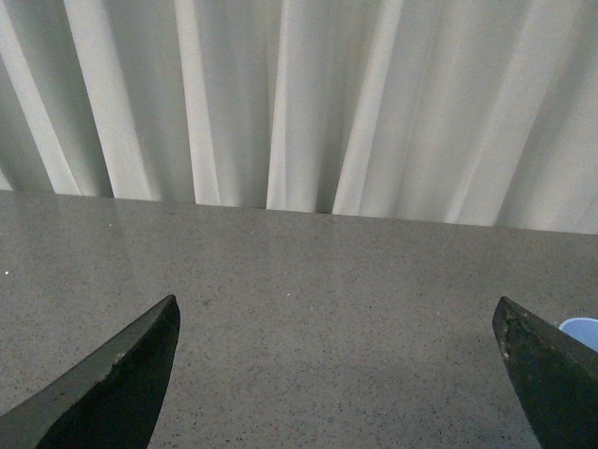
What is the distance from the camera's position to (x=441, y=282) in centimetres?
52.0

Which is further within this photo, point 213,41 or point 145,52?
point 145,52

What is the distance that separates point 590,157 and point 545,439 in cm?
62.5

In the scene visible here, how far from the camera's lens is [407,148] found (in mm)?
604

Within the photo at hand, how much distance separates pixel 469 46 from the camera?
511mm

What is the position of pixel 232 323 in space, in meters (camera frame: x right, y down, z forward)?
(-0.078, 0.117, 0.444)

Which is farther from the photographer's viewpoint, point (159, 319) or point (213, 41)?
point (213, 41)

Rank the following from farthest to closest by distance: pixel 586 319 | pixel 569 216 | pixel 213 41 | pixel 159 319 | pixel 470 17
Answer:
pixel 569 216 → pixel 213 41 → pixel 470 17 → pixel 586 319 → pixel 159 319

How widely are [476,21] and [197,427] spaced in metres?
0.57

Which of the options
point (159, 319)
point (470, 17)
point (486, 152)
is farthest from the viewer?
point (486, 152)

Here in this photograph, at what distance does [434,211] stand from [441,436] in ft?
1.33

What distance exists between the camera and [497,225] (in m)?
0.66

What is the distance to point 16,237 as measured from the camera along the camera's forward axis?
23.52 inches

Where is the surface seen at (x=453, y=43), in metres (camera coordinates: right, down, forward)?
(0.211, -0.247, 0.513)

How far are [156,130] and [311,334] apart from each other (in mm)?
442

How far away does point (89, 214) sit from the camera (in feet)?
2.20

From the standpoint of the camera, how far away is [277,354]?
40.6 centimetres

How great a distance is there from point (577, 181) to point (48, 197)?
93.0 cm

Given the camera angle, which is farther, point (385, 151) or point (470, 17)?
point (385, 151)

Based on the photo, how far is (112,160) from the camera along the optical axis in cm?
67.0

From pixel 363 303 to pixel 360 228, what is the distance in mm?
194

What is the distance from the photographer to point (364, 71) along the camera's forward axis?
1.735 feet

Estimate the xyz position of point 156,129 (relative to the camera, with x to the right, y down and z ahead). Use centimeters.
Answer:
(-24.4, -16.3, 64.6)
